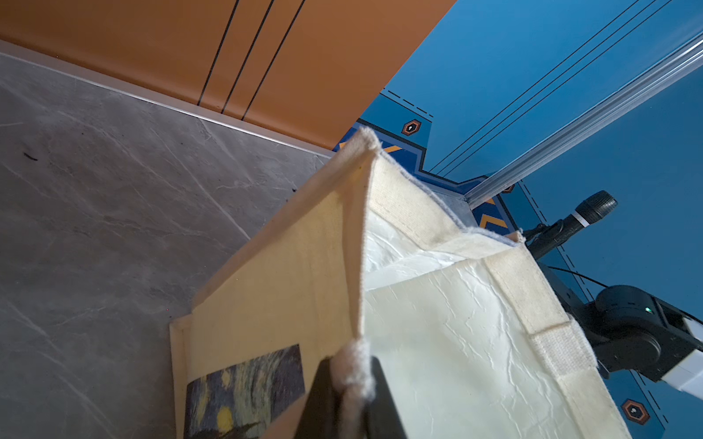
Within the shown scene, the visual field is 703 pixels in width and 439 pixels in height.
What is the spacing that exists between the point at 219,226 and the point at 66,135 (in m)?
0.18

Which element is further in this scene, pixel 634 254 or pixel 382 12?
pixel 634 254

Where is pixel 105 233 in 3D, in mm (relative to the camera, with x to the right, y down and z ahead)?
(-249, 13, 301)

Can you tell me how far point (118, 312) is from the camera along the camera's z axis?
279mm

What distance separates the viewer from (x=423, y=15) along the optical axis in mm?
454

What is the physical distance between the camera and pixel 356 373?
0.08 metres

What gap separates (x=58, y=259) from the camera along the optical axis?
0.27 metres

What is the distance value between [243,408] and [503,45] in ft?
2.19

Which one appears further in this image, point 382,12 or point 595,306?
point 382,12

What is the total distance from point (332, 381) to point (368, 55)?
505 mm

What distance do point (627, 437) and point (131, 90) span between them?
24.62 inches

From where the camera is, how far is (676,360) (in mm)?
300

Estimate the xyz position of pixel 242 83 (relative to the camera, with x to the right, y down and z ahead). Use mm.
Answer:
(-177, -207, 471)

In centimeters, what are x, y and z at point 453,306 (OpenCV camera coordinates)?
(8.6, 6.8, 25.2)

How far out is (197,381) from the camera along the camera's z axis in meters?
0.23

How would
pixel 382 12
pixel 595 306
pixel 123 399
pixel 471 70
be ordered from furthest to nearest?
pixel 471 70 > pixel 382 12 > pixel 595 306 > pixel 123 399

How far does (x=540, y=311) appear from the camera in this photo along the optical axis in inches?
9.30

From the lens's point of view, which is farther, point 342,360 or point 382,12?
point 382,12

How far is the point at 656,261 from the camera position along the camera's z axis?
72.3cm

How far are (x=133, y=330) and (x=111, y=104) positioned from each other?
0.27 meters

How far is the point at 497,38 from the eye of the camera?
21.24 inches

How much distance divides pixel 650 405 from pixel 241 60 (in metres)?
1.11

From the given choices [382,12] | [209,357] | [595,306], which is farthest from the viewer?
[382,12]
